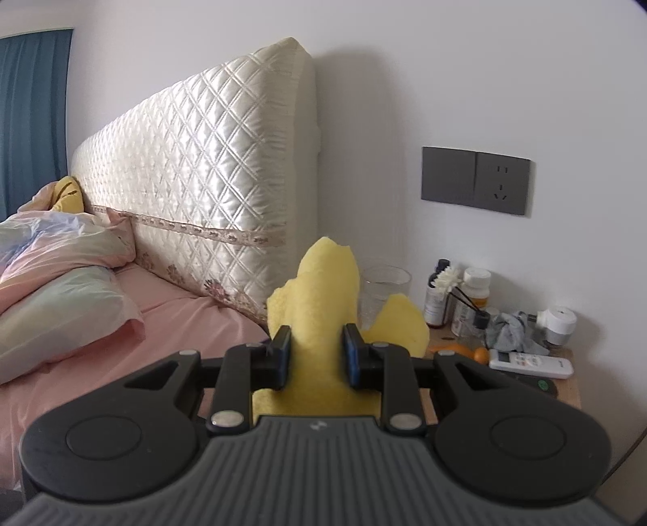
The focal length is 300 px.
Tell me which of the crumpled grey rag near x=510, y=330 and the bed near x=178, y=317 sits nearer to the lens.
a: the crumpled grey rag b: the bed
a: the crumpled grey rag
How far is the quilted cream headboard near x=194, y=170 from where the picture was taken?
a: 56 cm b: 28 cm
a: 56 cm
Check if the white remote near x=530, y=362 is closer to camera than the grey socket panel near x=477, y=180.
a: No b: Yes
b: Yes
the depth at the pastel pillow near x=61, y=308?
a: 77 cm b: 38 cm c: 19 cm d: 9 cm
b: 38 cm
